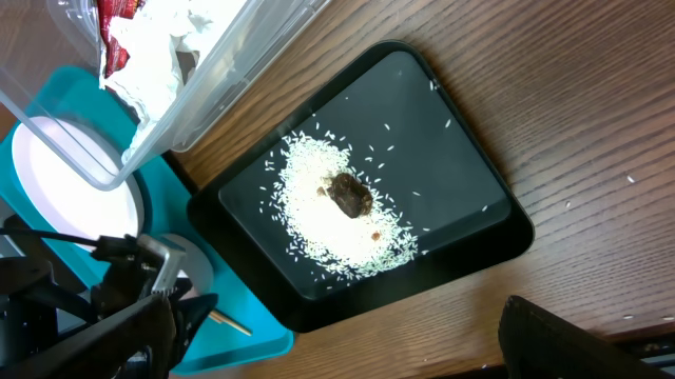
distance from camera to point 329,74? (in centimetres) 27.9 centimetres
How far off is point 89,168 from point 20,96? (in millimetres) 241 millimetres
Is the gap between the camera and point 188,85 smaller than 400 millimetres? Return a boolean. true
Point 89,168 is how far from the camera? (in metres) 0.269 metres
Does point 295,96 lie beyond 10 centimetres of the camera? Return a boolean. true
